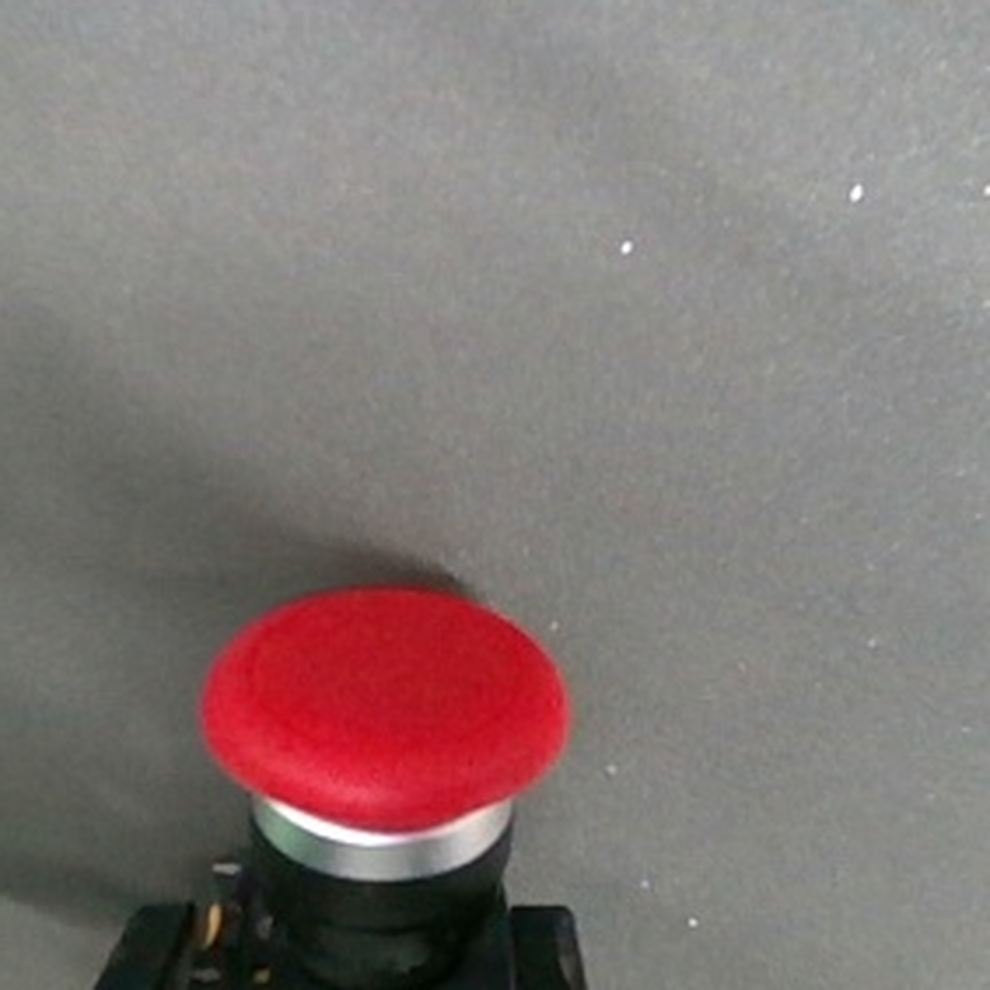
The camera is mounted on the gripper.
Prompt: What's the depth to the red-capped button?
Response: Approx. 13.8 cm.

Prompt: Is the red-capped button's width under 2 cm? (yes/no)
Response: No.

